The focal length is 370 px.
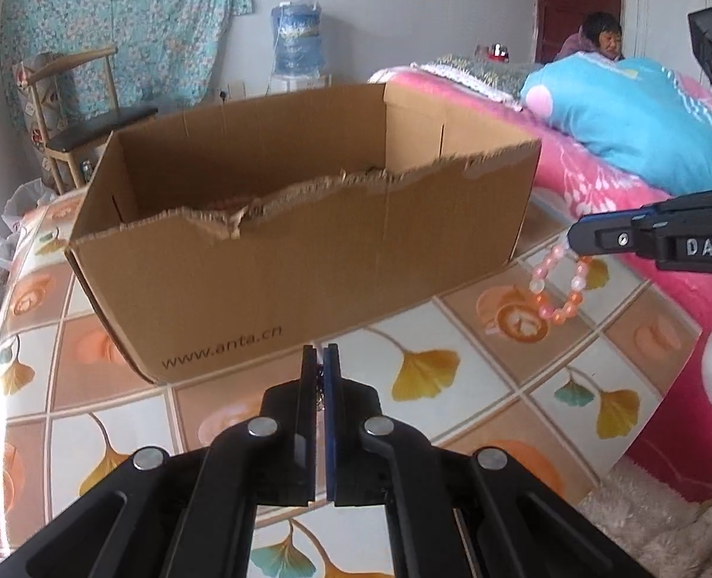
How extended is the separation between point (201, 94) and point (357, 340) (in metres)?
1.792

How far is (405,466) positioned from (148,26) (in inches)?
77.54

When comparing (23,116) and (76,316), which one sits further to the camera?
(23,116)

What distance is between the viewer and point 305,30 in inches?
55.29

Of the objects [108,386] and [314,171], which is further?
[314,171]

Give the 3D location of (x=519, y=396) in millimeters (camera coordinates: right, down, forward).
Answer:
(101, 67, 201)

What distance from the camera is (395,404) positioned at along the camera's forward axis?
7.93 inches

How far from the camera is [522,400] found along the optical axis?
0.655 ft

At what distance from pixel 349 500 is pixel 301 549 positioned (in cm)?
10.4

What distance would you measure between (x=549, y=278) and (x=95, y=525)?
0.323m

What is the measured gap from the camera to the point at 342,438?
8.0 cm

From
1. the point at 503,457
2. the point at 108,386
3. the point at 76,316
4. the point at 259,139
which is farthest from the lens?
the point at 259,139

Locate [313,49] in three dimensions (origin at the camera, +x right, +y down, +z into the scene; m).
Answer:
(-0.187, -1.180, 1.506)

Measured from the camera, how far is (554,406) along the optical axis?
7.64 inches

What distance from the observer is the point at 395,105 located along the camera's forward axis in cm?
36.0

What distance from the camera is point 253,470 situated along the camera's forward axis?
0.068 m

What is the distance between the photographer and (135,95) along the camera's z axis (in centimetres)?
137.9

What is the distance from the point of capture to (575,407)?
19.2cm

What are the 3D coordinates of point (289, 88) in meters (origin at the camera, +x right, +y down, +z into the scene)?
(-0.306, -0.979, 1.564)

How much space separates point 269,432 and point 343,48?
7.156 feet

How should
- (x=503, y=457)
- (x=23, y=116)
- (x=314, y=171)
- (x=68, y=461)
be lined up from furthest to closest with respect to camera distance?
(x=23, y=116)
(x=314, y=171)
(x=68, y=461)
(x=503, y=457)

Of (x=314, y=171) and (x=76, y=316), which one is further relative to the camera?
(x=314, y=171)

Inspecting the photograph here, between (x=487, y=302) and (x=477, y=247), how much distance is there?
1.65 inches
